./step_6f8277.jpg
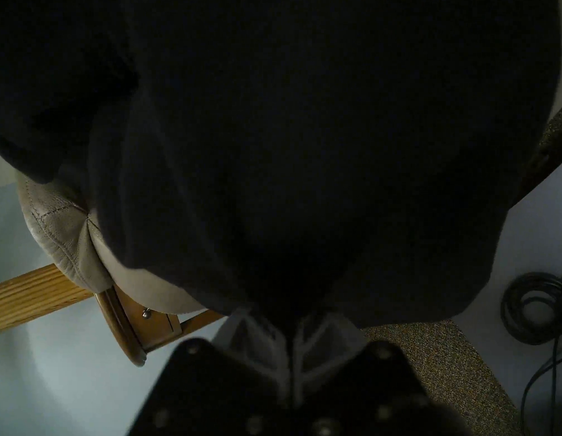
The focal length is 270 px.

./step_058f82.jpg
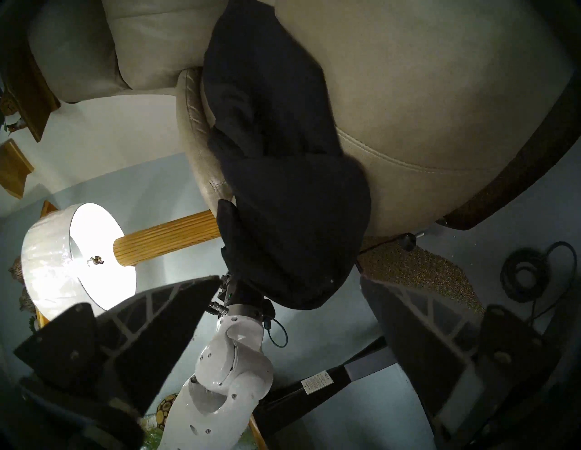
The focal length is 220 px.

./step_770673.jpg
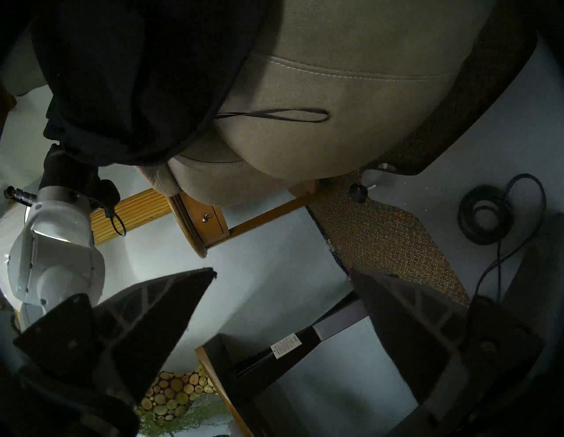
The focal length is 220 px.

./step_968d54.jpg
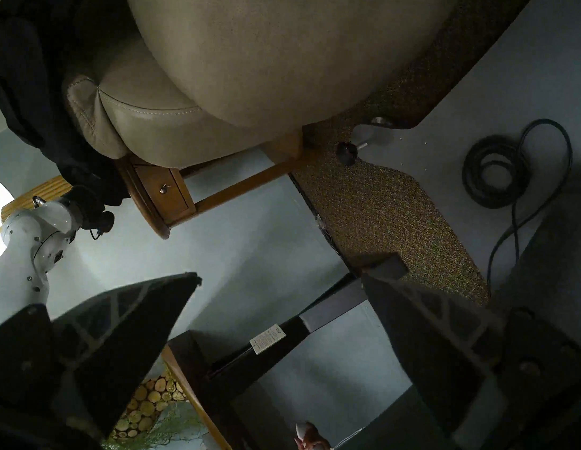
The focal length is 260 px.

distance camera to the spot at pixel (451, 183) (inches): 18.9
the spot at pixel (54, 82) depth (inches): 9.5
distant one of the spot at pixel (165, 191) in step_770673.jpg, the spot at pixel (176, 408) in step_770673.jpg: spot at pixel (176, 408) in step_770673.jpg
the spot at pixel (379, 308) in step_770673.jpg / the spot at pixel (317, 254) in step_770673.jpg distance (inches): 44.8
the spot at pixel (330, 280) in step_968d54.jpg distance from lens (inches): 46.8
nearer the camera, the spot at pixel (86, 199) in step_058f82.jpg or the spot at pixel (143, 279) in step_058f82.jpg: spot at pixel (143, 279) in step_058f82.jpg
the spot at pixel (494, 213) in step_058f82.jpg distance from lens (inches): 15.9
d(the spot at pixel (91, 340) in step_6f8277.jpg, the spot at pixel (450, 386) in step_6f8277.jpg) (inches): 45.5
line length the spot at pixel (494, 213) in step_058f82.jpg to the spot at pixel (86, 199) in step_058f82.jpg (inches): 79.8
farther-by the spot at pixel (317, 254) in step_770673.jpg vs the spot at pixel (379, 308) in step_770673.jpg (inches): 43.7
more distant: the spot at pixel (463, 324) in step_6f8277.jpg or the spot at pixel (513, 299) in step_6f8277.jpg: spot at pixel (463, 324) in step_6f8277.jpg
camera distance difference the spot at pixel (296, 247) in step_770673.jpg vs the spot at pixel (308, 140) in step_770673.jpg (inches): 37.8
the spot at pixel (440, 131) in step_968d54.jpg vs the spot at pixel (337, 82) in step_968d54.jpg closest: spot at pixel (337, 82) in step_968d54.jpg
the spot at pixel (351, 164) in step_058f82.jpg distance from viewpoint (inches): 8.7
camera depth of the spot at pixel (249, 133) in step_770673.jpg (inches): 9.4
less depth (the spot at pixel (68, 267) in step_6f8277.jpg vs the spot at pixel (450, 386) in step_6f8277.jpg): spot at pixel (68, 267) in step_6f8277.jpg
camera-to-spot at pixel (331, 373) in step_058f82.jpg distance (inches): 30.0
